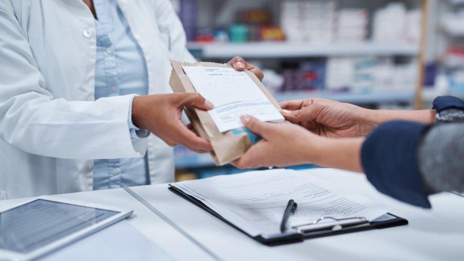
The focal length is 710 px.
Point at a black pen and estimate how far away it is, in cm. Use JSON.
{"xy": [287, 213], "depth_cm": 97.2}
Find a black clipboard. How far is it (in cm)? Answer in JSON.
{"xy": [305, 233], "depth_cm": 94.3}
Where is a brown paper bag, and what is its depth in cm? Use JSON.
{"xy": [205, 122], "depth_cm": 100.8}
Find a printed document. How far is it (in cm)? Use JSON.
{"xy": [274, 196], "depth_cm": 107.9}
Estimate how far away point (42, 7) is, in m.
1.186
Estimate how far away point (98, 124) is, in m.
1.077
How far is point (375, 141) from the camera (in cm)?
86.9
